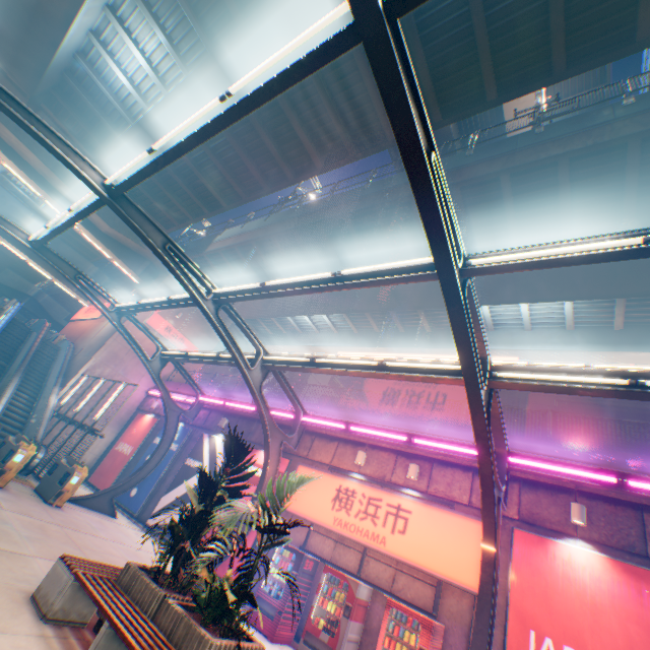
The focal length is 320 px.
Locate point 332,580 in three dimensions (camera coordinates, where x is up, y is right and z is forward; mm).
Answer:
(-6865, 205, 8734)

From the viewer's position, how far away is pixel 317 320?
81.0 feet

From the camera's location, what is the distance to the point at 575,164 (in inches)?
437

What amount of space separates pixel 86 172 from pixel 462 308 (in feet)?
28.0

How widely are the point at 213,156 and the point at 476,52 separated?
12.0 m

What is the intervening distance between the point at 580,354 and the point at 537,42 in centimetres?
1271

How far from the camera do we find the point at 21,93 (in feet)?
53.0

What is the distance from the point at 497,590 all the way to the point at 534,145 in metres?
14.0

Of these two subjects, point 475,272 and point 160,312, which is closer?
point 475,272

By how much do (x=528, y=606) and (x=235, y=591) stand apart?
6778 mm

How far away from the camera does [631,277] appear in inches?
457

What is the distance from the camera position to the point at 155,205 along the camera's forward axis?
71.6 feet

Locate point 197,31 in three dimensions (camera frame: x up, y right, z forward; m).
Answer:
(10.83, -4.71, 12.02)

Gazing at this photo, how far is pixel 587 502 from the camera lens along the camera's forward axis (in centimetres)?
798

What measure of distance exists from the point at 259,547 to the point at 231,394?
520 inches

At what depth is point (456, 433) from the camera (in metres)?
10.7

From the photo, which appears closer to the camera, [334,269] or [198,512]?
[198,512]

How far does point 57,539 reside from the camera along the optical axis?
8.04 metres

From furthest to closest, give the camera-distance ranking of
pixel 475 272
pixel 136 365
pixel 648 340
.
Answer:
pixel 136 365
pixel 648 340
pixel 475 272

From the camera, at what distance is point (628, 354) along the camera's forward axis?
14.2 m

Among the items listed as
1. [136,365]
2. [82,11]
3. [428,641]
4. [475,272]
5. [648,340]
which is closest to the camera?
[475,272]

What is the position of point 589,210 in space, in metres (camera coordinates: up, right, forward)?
(4.22, 9.78, 12.02)

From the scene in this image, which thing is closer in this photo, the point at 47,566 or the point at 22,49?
the point at 47,566
